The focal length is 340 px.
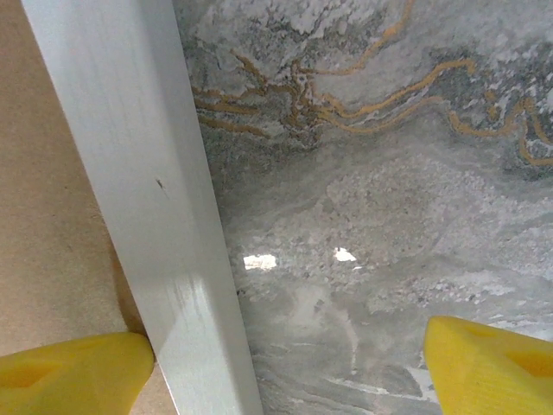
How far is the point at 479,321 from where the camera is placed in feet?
0.38

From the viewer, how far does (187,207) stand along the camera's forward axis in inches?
3.09

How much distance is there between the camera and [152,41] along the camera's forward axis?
0.07 m

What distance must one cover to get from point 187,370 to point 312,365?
0.05 m

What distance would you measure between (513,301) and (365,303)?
0.05 metres

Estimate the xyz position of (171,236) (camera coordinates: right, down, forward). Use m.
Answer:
(-0.025, 0.007, 0.080)

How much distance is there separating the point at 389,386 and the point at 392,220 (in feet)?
0.23

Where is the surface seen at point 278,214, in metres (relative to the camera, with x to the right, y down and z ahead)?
(0.000, 0.002, 0.097)

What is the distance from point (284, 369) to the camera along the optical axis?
0.12 meters

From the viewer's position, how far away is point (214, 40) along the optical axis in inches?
3.09

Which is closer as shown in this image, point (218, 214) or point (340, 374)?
point (218, 214)

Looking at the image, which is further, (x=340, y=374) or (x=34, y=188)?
(x=340, y=374)

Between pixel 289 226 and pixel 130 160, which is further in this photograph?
pixel 289 226

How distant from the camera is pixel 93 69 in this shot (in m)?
0.07

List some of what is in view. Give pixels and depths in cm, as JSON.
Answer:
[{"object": "table", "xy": [389, 217], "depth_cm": 9.8}]

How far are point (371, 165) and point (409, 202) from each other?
17 mm

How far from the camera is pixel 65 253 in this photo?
10.2cm

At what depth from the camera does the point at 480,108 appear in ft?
0.28
